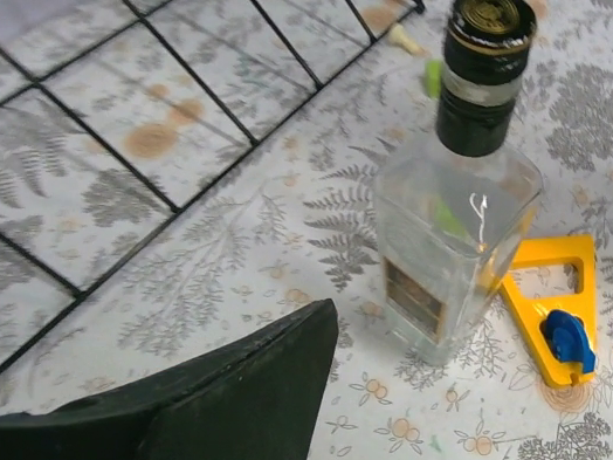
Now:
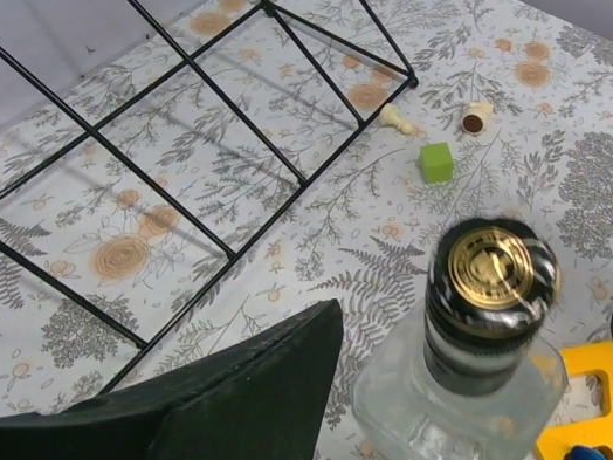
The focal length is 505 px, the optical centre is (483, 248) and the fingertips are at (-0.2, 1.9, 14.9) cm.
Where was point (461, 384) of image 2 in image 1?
[465, 139]
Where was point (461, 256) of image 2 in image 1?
[470, 4]
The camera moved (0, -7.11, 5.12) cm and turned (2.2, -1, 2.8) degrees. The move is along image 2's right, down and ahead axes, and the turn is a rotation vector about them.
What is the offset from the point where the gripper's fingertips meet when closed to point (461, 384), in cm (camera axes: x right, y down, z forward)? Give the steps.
Same point in image 1: (465, 139)
Lens distortion: small
Without the rotation = (465, 139) rotated by (-2.2, 1, -2.8) degrees = (469, 160)
Shift in y = 160 - 384 = -224 px
Pixels from centre = 160 - 248 = -88 px
Depth = (focal length * move down - pixels from centre * move ahead) / shift = (505 * (-7.11) - (-88) * 5.12) / (-224) = (-3590.55 - (-450.56)) / (-224) = -3139.99 / (-224) = 14.0 cm
Right of the camera = (x - centre x) * depth / focal length = (461 - 483) * 14.0 / 505 = -0.6 cm
Down from the camera = (y - centre y) * depth / focal length = (384 - 248) * 14.0 / 505 = 3.8 cm
From the fingertips = (right, down, depth) - fingertips = (-0.6, 3.8, 14.0) - (-0.2, 1.9, 14.9) = (-0.4, 1.9, -0.9) cm
Between the fingers? yes
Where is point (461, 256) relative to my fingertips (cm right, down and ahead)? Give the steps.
Same point in image 1: (470, 4)
Lens distortion: small
Without the rotation = (470, 4) rotated by (-2.2, 1, -2.8) degrees = (468, 28)
Shift in y = 28 - 256 = -228 px
Pixels from centre = 28 - 248 = -220 px
Depth = (focal length * move down - pixels from centre * move ahead) / shift = (505 * (-7.11) - (-220) * 5.12) / (-228) = (-3590.55 - (-1126.4)) / (-228) = -2464.15 / (-228) = 10.8 cm
Right of the camera = (x - centre x) * depth / focal length = (461 - 483) * 10.8 / 505 = -0.5 cm
Down from the camera = (y - centre y) * depth / focal length = (256 - 248) * 10.8 / 505 = 0.2 cm
From the fingertips = (right, down, depth) - fingertips = (-0.5, 0.2, 10.8) - (-0.2, 1.9, 14.9) = (-0.3, -1.7, -4.1) cm
Between the fingers? no
